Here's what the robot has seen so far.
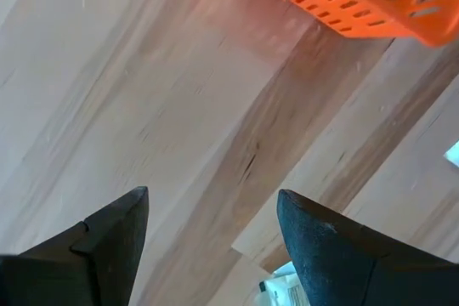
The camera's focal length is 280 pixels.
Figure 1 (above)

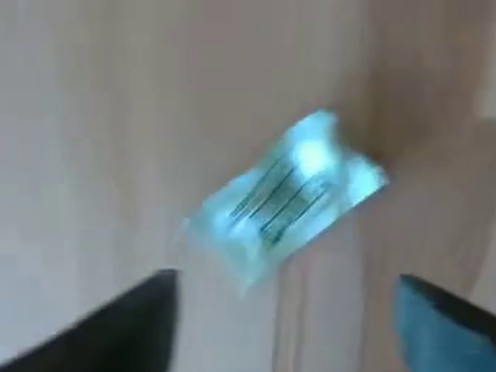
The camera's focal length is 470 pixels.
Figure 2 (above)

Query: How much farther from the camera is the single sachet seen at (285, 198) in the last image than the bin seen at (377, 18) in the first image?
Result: 4.8 centimetres
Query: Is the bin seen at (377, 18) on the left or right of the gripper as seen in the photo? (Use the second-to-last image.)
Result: Right
